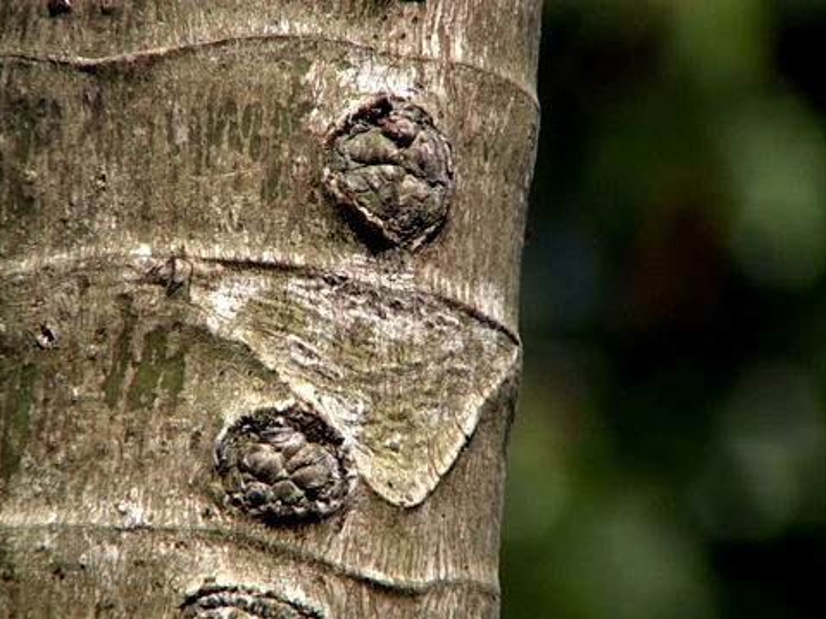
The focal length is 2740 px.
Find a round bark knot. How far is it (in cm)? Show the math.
Pixel: (390, 171)
Opposite edges: (366, 100), (416, 249)
Size in the image = sqrt((416 - 366)^2 + (249 - 100)^2) = 157 px
Physical size ≈ 3.1 cm
Distance from the camera = focal length * physical size / size in the image = 2740 * 3.1 / 157 = 54.1 cm
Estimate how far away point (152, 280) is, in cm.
52.9
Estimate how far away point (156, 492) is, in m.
0.524
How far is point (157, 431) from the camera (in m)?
0.527
